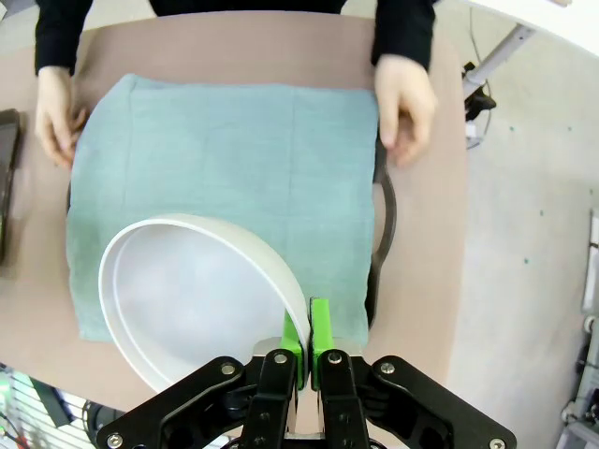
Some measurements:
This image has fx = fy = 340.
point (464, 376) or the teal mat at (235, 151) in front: teal mat at (235, 151)
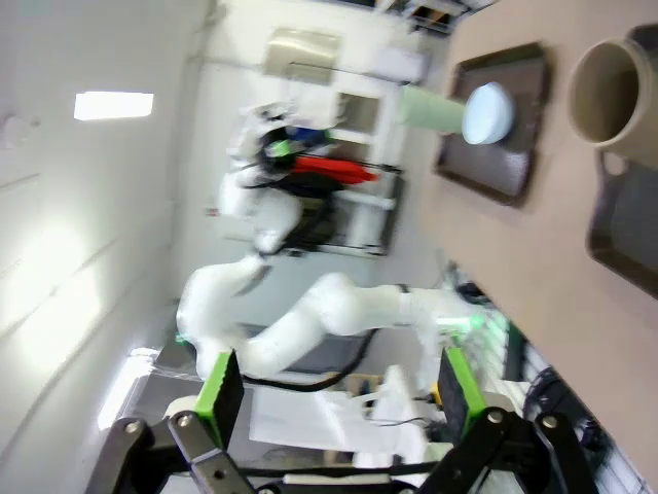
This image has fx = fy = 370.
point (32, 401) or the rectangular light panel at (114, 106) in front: point (32, 401)
